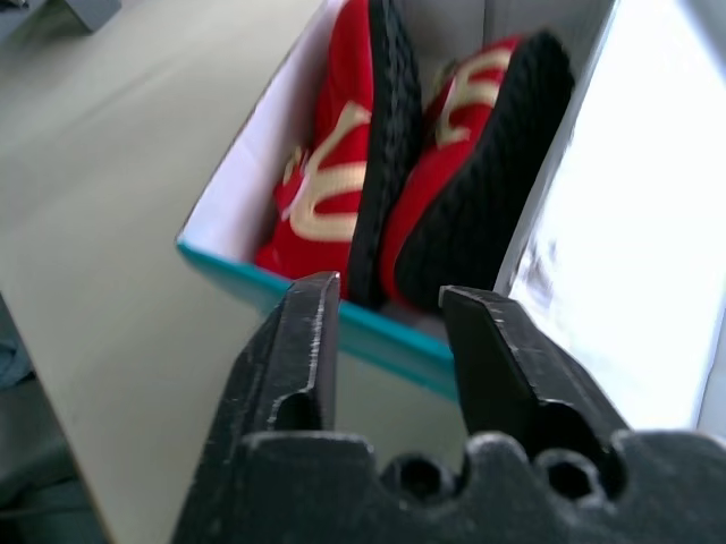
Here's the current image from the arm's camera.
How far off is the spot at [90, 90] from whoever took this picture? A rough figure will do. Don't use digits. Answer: Thirty-six centimetres.
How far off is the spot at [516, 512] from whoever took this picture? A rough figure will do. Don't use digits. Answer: Five centimetres.
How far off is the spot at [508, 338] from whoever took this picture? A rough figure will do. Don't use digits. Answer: Seven centimetres.
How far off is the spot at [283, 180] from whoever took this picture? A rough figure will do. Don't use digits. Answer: Twenty-one centimetres.
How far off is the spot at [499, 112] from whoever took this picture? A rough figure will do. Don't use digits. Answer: Fifteen centimetres.
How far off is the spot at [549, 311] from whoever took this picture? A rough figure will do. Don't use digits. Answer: Eleven centimetres.
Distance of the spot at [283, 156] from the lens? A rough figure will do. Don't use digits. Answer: Twenty-one centimetres.
